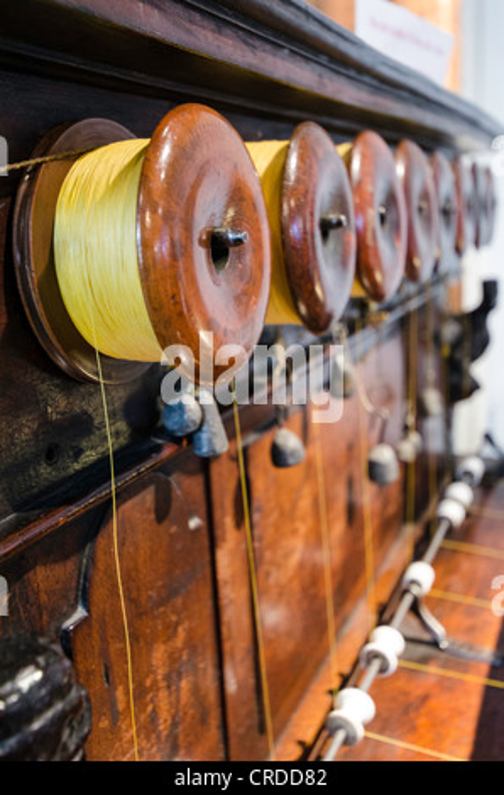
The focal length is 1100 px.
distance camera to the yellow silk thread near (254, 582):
53.1 cm
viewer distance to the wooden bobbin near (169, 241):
34.0 cm
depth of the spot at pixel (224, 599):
50.1 cm
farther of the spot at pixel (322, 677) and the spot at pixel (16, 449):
The spot at pixel (322, 677)
